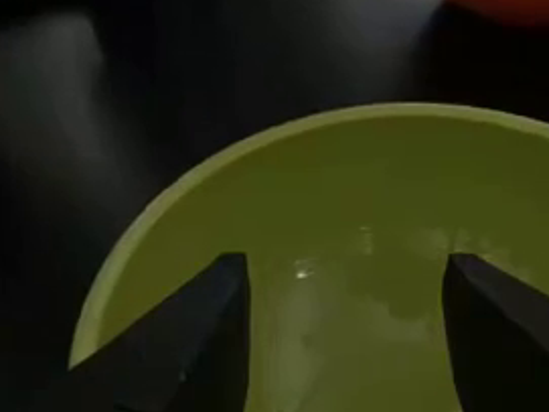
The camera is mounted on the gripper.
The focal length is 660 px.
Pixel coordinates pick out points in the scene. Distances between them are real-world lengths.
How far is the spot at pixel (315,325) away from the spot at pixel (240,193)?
63 millimeters

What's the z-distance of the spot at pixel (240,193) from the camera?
235 millimeters

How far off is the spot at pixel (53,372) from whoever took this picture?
275 millimeters

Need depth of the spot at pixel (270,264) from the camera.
252 millimeters

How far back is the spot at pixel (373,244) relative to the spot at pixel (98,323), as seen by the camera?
78 millimeters

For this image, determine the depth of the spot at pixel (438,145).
242 millimeters

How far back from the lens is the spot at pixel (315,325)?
259 millimeters

